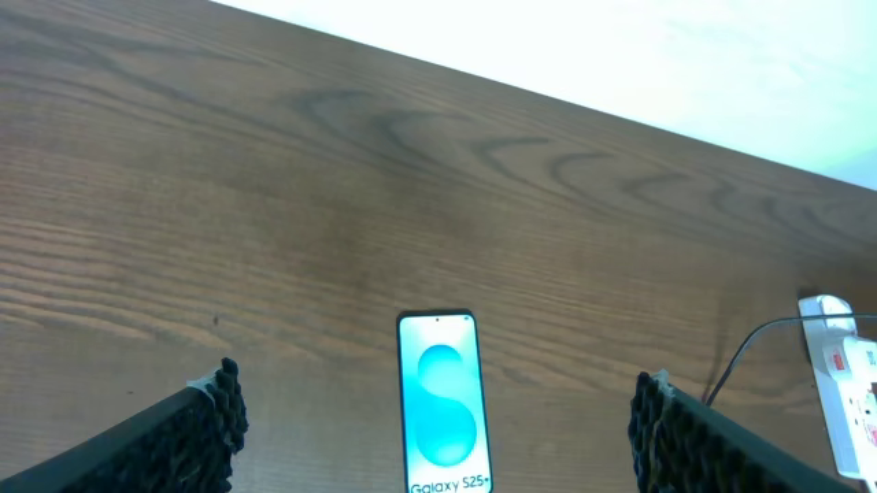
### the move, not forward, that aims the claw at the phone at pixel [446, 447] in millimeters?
3 right, then 248 down

